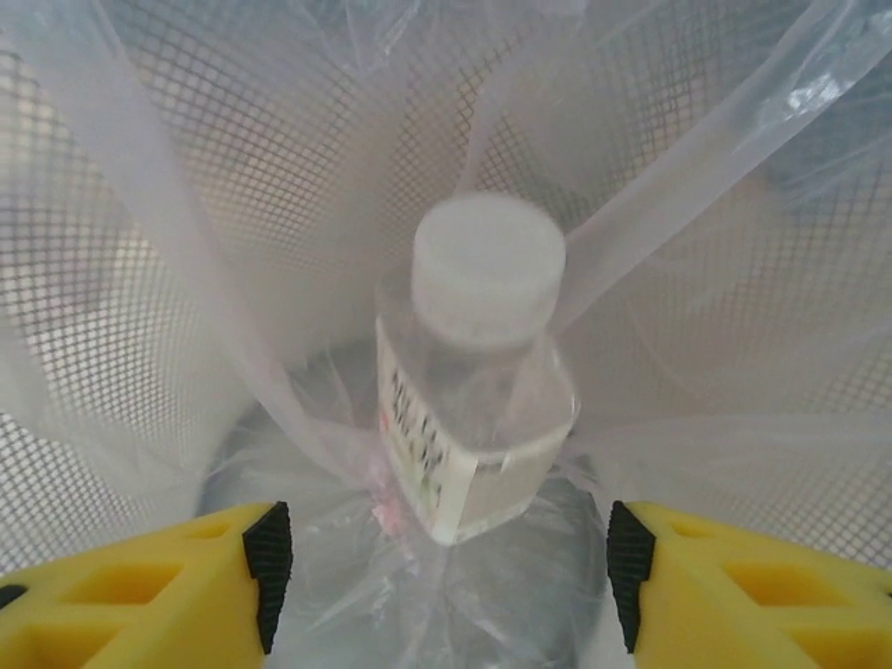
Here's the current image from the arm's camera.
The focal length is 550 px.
What left-right shift would put the TCP in line with the crinkly plastic bag located at <697, 279>? (in cm)
=> Approximately 7.5 centimetres to the right.
What is the depth gap between the gripper fingertips and the crinkly plastic bag located at <697, 279>, along the approach direction only? (in cm)
=> 8.8 centimetres more.
